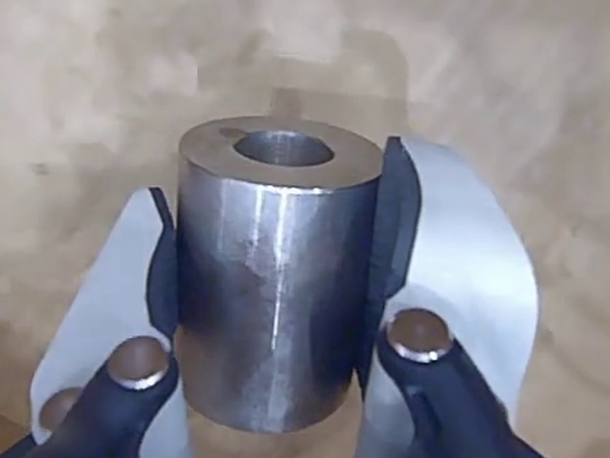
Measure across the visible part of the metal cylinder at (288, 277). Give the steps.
True size: about 3.3 cm
Edges: (178, 267), (365, 284)
Apparent size = sqrt((365 - 178)^2 + (284 - 267)^2) = 188 px
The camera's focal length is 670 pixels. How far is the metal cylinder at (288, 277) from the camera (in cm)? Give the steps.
Depth = focal length * true size / apparent size = 670 * 3.3 / 188 = 11.8 cm
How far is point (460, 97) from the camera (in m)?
0.201
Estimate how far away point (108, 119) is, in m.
0.207
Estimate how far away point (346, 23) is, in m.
0.196
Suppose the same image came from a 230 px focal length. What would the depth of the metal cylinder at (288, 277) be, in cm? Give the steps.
Depth = focal length * true size / apparent size = 230 * 3.3 / 188 = 4.0 cm
